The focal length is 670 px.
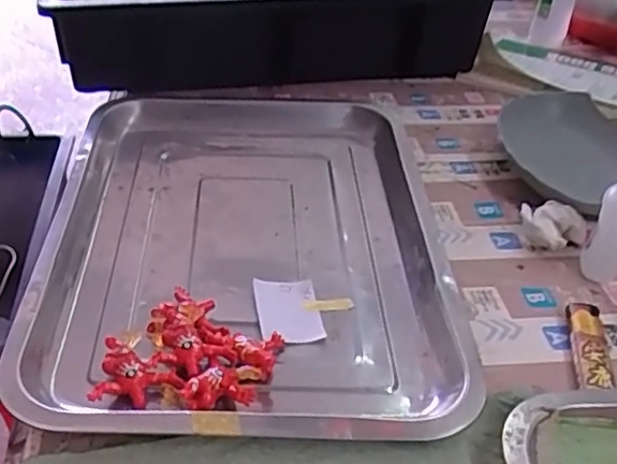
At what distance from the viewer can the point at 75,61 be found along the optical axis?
639 millimetres

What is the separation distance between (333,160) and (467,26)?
0.207 m

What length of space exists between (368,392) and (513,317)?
0.396ft

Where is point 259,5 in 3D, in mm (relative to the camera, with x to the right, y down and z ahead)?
(-46, -203, 618)

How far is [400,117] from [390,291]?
0.235m

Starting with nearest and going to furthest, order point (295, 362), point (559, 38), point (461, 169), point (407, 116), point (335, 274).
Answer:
1. point (295, 362)
2. point (335, 274)
3. point (461, 169)
4. point (407, 116)
5. point (559, 38)

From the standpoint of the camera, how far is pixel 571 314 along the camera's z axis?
433 millimetres

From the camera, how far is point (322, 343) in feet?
1.338

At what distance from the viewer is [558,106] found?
1.995ft

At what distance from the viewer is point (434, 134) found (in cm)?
62.3

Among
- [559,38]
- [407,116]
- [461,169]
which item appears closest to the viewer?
[461,169]

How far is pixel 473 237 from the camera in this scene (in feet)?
1.657

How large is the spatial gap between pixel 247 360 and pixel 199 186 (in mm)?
205

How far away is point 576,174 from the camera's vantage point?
59.7cm

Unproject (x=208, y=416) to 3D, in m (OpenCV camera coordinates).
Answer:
(-0.050, 0.092, 0.329)

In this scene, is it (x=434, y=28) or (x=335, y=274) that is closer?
(x=335, y=274)

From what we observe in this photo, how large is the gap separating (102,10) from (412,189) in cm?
32.8

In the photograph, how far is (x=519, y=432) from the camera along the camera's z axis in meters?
0.342

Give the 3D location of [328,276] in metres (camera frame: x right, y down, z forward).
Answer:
(0.013, 0.030, 0.457)

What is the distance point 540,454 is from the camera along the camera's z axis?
346 millimetres

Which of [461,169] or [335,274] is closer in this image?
[335,274]

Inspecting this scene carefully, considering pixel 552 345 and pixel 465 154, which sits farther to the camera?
pixel 465 154

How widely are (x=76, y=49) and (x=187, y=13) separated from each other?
0.380 feet
